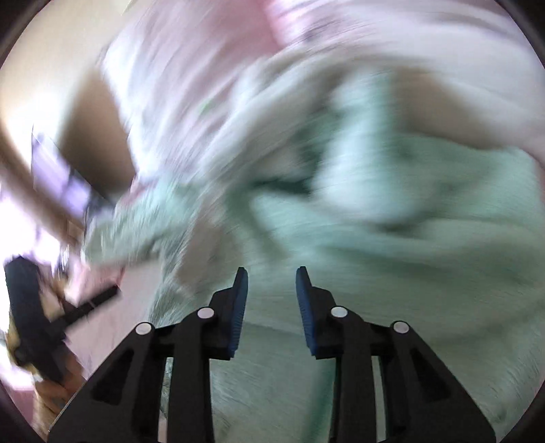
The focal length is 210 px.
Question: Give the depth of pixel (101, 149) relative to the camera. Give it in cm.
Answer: 56.4 cm

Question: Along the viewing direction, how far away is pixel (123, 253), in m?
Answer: 0.298 m

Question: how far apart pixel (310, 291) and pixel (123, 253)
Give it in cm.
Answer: 34.9 cm

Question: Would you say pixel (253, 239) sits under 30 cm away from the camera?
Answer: yes

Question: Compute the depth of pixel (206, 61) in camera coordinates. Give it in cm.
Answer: 20.5 cm

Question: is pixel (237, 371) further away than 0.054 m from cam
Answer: yes

